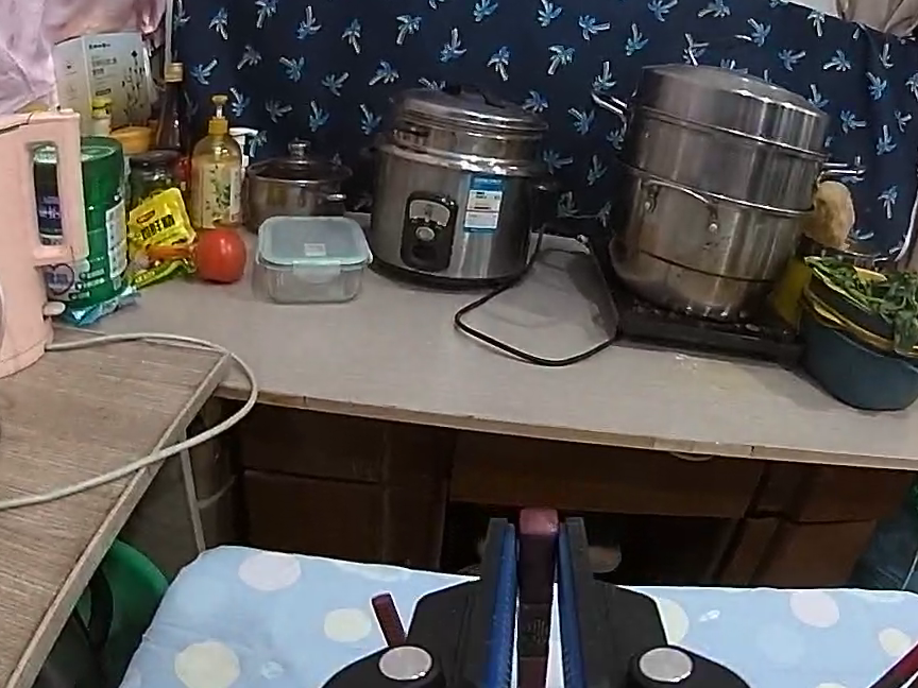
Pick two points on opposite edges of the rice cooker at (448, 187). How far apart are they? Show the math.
Physical span ≈ 24.5 cm
Opposite edges: (376, 182), (548, 194)
Span in pixels = √((548 - 376)² + (194 - 182)²) = 172 px
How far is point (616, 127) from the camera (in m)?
1.104
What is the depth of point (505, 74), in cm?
104.3
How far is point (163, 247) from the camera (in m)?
0.793
